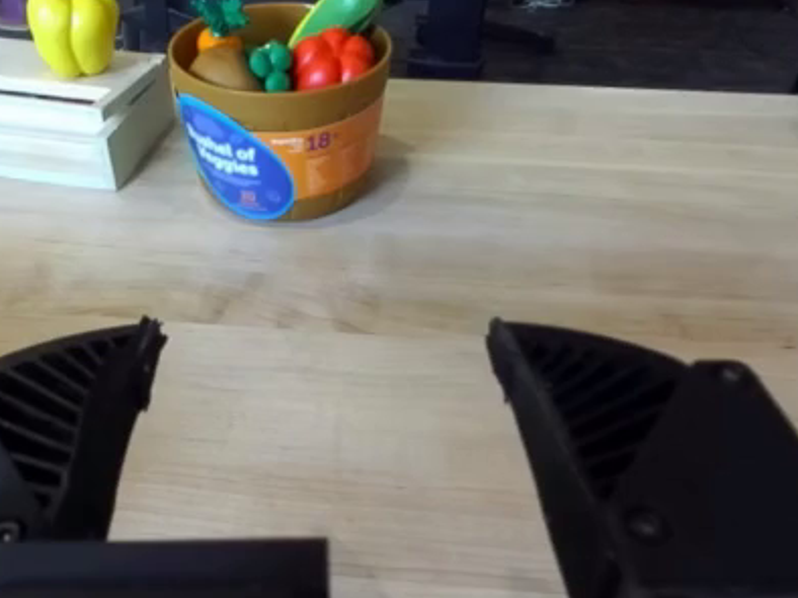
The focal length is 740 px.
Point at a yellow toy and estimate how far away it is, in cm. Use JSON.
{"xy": [73, 13], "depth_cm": 48.8}
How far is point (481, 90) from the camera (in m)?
0.625
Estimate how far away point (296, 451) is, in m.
0.344
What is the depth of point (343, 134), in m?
0.439
